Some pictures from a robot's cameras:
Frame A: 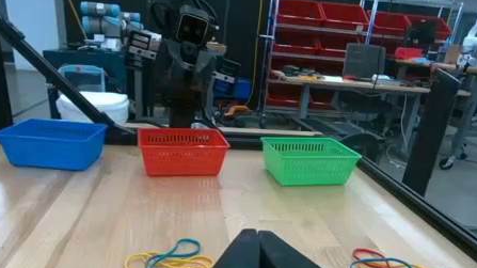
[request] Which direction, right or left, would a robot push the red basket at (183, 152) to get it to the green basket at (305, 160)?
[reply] Right.
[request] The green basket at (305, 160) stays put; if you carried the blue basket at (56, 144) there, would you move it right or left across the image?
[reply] Right.
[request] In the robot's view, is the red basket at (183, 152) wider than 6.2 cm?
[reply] Yes.
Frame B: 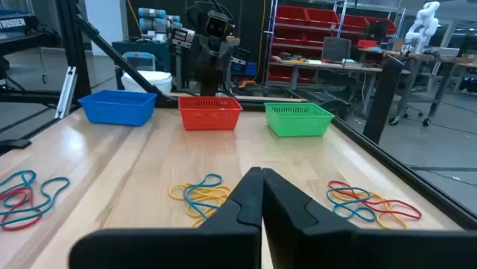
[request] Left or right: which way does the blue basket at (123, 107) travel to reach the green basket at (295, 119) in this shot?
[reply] Right.
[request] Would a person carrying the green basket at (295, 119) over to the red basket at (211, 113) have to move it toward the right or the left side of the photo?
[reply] Left.
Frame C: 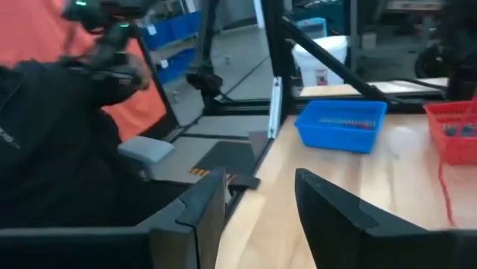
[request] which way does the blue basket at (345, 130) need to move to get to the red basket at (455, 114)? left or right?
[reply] Right.
